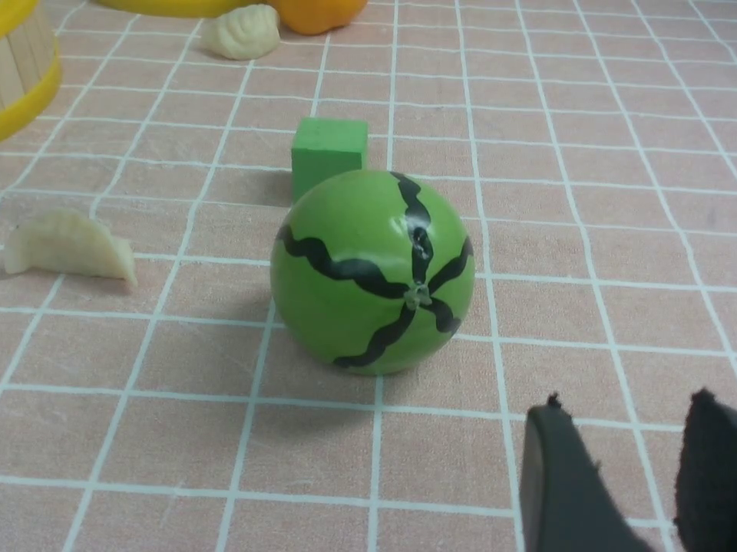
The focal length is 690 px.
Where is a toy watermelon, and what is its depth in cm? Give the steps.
Position in the image: (370, 263)
Edges: (271, 261), (473, 283)
Apparent size = √((473 - 271)² + (283 - 261)²) = 203 px
Real size ≈ 7.4 cm
Depth = focal length × real size / apparent size = 690 × 7.4 / 203 = 25.2 cm
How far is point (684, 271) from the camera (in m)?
0.336
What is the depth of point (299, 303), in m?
0.247
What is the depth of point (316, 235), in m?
0.240
